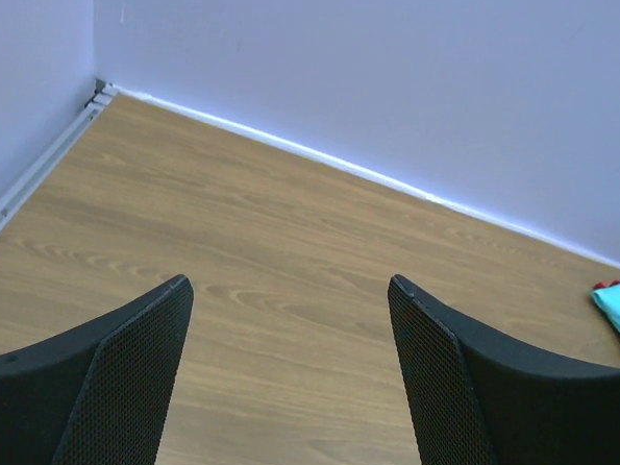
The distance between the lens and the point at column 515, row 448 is 64 mm.
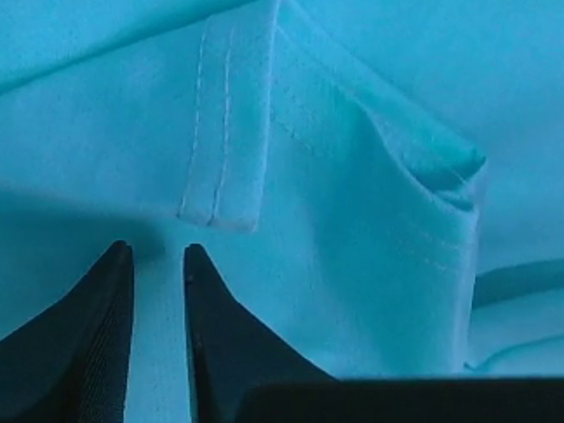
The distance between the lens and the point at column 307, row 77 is 165 mm.
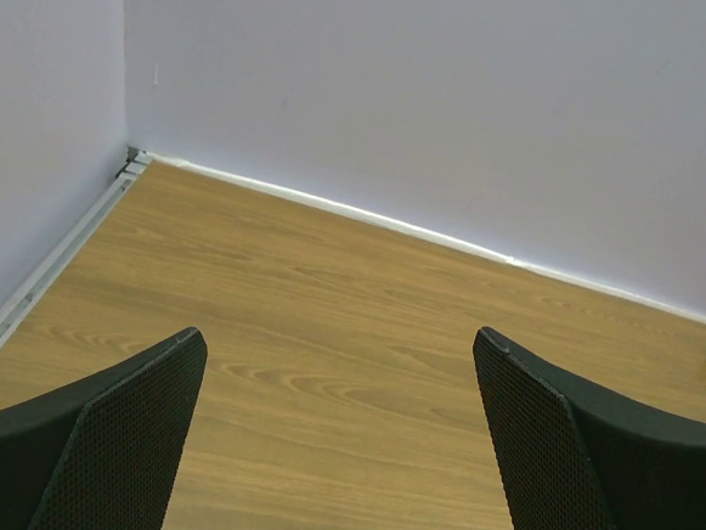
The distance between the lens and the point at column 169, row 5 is 588 mm.
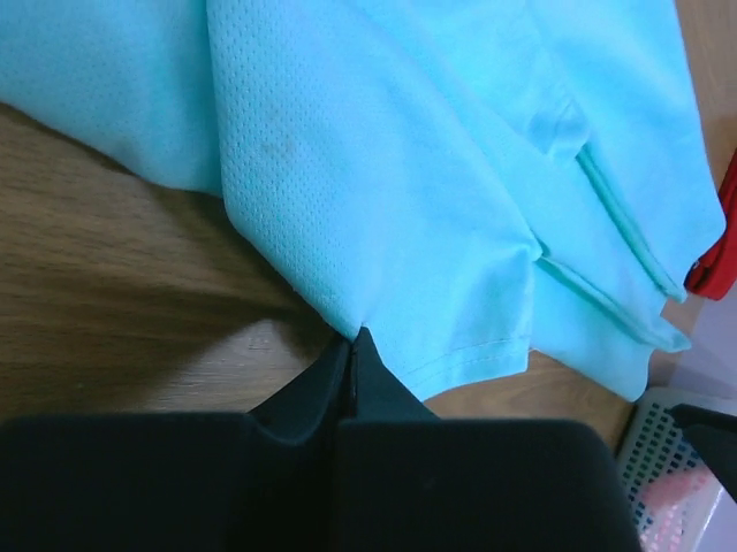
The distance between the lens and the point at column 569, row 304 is 304 mm.
